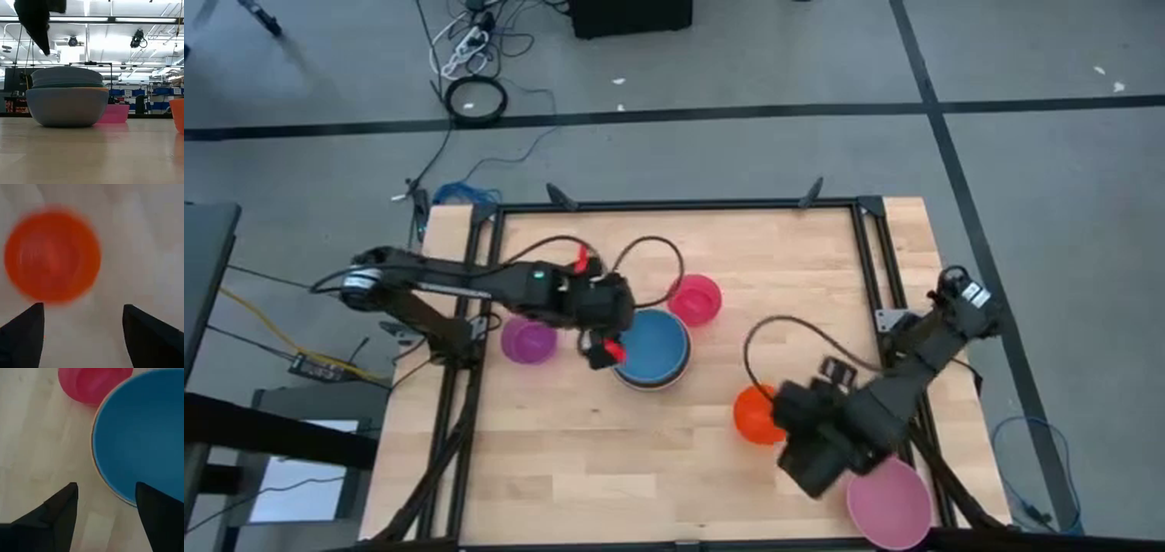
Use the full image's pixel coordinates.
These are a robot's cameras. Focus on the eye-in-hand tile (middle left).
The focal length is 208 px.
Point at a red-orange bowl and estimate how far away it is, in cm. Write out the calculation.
Pixel: (52, 256)
Edges: (18, 222), (87, 292)
Span in pixels = sqrt((87 - 18)^2 + (292 - 222)^2) = 98 px
Actual span ≈ 14.1 cm
Depth = focal length * actual span / span in pixels = 208 * 14.1 / 98 = 29.9 cm
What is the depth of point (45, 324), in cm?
30.5
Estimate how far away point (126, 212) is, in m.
0.311
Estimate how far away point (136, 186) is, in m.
0.310
